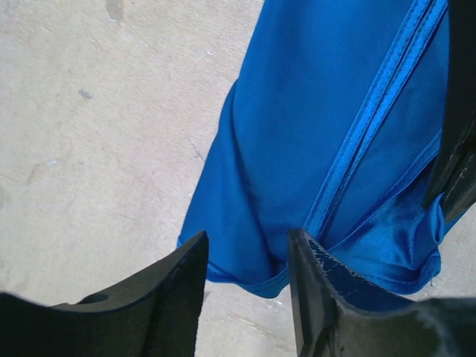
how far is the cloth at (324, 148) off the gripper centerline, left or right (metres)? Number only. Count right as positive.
0.04

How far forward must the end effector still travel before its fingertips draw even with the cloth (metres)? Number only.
0.05

